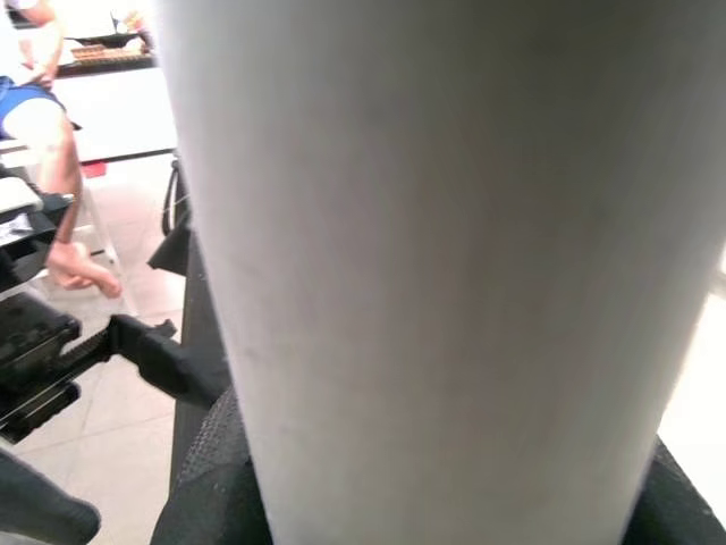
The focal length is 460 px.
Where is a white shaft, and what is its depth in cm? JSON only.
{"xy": [442, 274], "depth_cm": 4.2}
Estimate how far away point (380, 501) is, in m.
0.057
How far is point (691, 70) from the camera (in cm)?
3.6
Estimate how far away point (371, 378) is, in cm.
4.9
